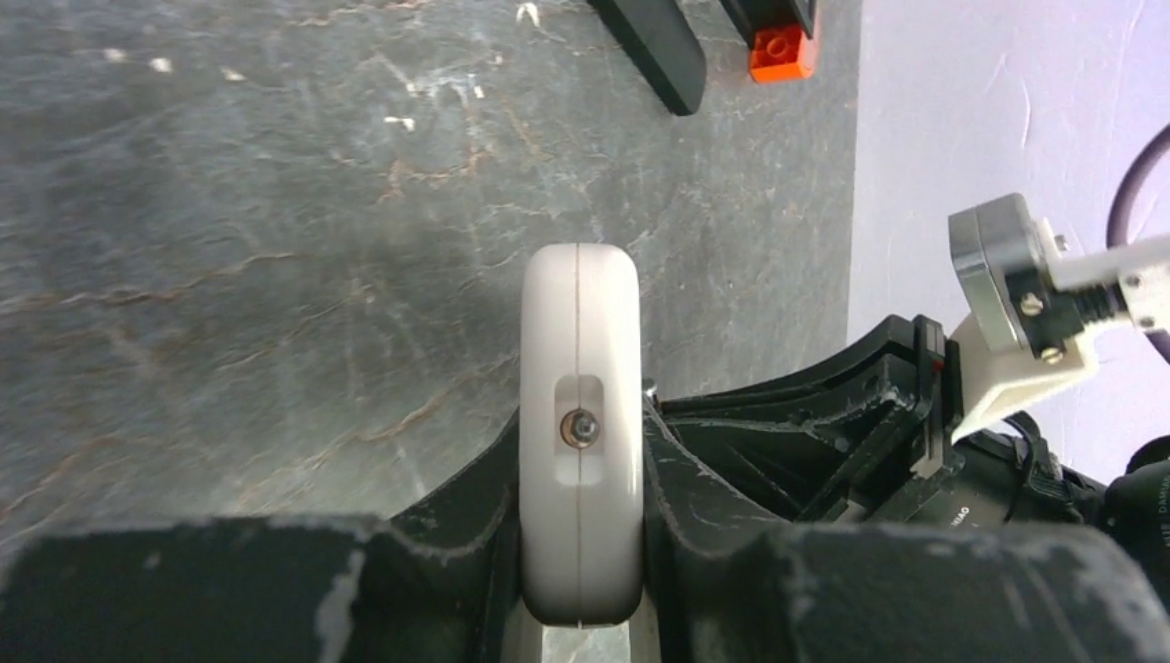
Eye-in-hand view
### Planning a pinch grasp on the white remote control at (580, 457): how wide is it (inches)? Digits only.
0.7

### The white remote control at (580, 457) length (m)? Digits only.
0.054

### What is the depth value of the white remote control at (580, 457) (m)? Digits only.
0.081

